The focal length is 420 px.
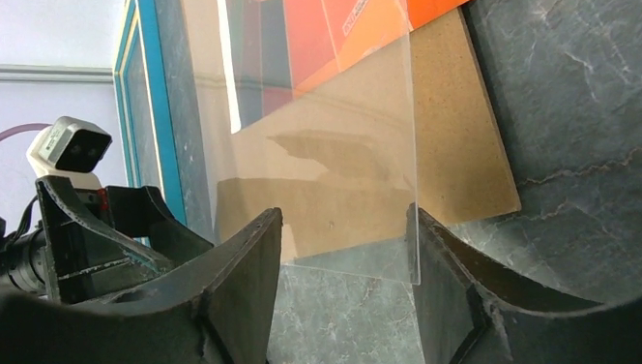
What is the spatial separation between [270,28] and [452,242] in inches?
7.98

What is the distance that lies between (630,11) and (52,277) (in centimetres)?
35.8

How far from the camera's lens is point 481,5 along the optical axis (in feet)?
0.44

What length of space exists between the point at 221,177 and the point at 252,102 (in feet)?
0.34

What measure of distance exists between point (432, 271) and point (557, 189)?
52 mm

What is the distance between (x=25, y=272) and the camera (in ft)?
1.17

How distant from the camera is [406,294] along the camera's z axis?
185 mm

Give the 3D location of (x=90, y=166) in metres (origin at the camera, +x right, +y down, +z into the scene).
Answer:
(-0.209, -0.015, 0.391)

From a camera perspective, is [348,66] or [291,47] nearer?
[348,66]

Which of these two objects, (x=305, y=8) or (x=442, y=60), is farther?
(x=305, y=8)

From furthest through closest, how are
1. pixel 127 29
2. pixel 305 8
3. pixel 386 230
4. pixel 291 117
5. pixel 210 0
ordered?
1. pixel 127 29
2. pixel 210 0
3. pixel 291 117
4. pixel 305 8
5. pixel 386 230

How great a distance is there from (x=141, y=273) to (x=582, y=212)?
0.948 feet

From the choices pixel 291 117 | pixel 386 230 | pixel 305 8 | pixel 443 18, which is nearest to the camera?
pixel 443 18

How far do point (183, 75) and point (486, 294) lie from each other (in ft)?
1.49

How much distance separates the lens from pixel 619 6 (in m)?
0.10

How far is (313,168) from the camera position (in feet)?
0.78

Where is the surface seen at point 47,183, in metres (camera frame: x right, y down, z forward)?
(-0.199, 0.001, 0.317)

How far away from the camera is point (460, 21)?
13.7 centimetres

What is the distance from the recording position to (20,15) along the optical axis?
0.78 m

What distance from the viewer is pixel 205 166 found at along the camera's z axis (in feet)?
1.40

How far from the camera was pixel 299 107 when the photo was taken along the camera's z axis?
0.789ft

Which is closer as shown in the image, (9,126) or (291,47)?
(291,47)

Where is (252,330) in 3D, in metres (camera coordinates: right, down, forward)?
(-0.016, 0.036, 0.102)
